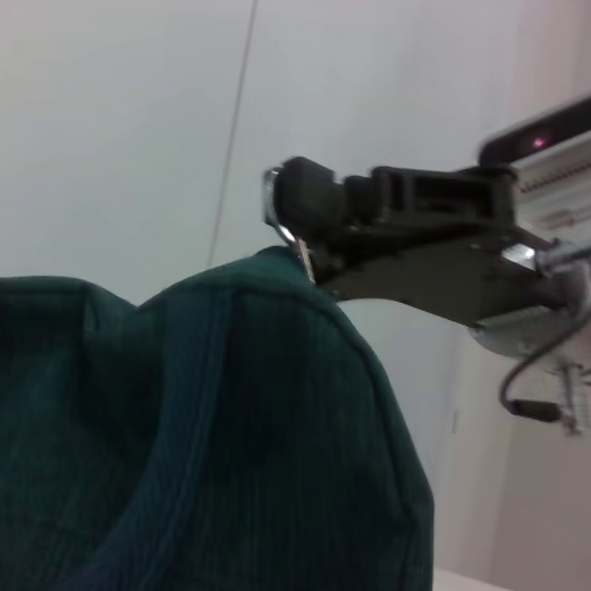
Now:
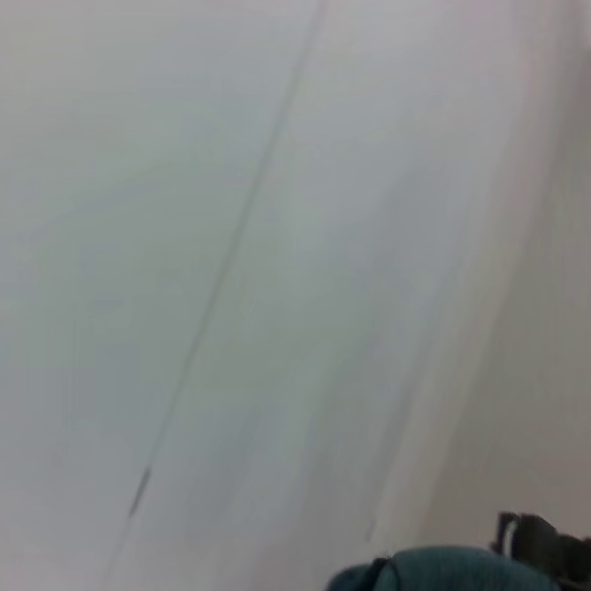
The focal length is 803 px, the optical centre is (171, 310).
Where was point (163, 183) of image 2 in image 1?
[135, 81]
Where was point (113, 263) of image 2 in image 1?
[102, 172]
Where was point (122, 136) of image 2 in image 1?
[78, 39]
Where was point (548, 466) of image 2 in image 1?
out of view
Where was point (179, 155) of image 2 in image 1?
[145, 50]
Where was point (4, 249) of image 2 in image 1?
out of view
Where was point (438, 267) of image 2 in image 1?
[472, 130]
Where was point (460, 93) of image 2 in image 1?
out of view
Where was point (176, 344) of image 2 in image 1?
[193, 247]
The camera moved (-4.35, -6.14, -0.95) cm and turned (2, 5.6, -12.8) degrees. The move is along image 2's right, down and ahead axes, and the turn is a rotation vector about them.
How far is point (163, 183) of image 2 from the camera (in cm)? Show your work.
Match in image 1: (135, 81)
Lens distortion: small
Without the rotation = (135, 81) rotated by (-2, -5.6, 12.8) degrees = (106, 99)
Parallax in y = 99 - 183 = -84 px
Pixels from centre = 99 - 310 = -211 px
Depth = (focal length * move down - pixels from centre * move ahead) / parallax = (803 * (-6.14) - (-211) * (-0.95)) / (-84) = (-4930.42 - 200.45) / (-84) = -5130.87 / (-84) = 61.1 cm
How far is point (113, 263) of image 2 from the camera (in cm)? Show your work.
Match in image 1: (102, 172)
Lens distortion: small
Without the rotation = (102, 172) rotated by (-2, -5.6, 12.8) degrees = (53, 178)
Parallax in y = 178 - 263 = -85 px
Pixels from centre = 178 - 310 = -132 px
Depth = (focal length * move down - pixels from centre * move ahead) / parallax = (803 * (-6.14) - (-132) * (-0.95)) / (-85) = (-4930.42 - 125.4) / (-85) = -5055.82 / (-85) = 59.5 cm
